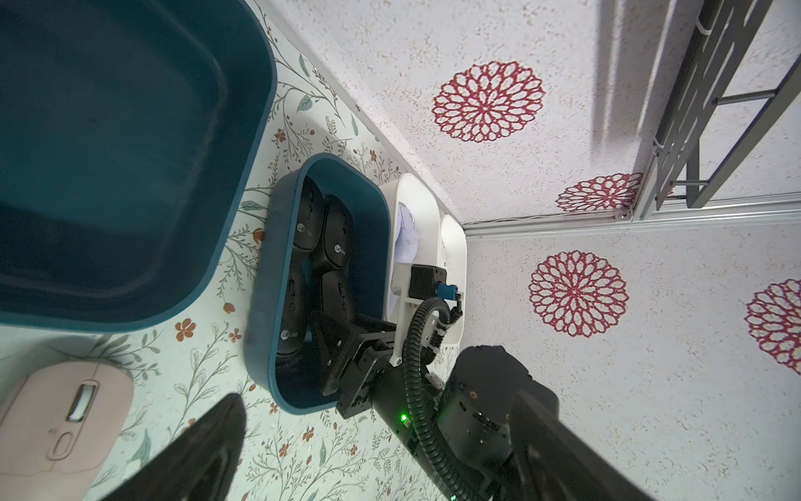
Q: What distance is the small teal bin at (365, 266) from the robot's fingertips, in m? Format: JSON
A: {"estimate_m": 0.303}
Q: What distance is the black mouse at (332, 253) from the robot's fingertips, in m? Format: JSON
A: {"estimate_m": 0.267}
